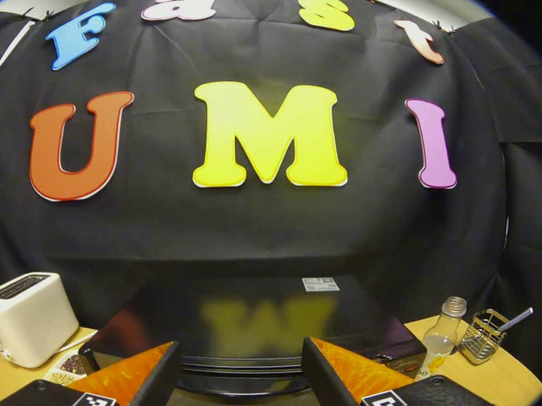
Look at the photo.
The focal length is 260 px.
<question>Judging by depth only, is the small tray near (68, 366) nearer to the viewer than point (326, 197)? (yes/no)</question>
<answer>Yes</answer>
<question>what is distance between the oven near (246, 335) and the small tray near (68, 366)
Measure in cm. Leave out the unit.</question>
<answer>38.6</answer>
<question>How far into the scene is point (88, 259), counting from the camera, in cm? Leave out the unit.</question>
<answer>44.2</answer>
